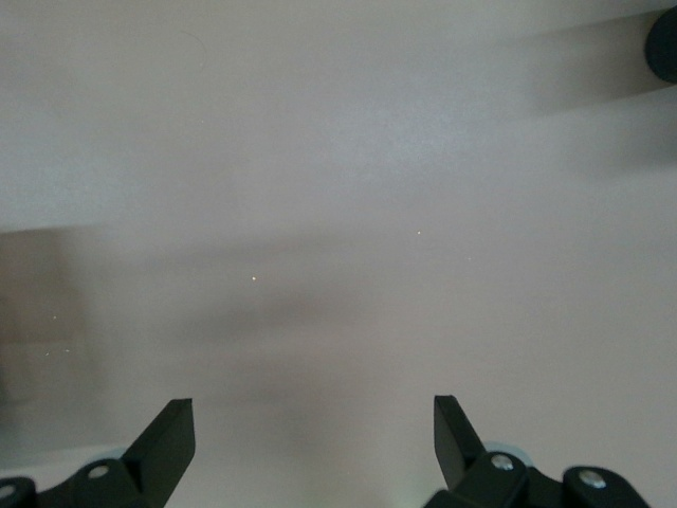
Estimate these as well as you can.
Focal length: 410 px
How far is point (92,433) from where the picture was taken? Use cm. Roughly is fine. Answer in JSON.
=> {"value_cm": 65}
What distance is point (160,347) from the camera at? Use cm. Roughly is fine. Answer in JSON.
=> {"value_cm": 62}
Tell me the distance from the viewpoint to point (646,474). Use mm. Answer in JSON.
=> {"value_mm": 638}
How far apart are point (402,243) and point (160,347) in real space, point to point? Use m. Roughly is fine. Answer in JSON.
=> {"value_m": 0.40}
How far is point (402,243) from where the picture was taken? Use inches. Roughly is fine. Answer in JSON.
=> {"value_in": 23}
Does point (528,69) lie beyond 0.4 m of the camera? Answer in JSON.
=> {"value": true}
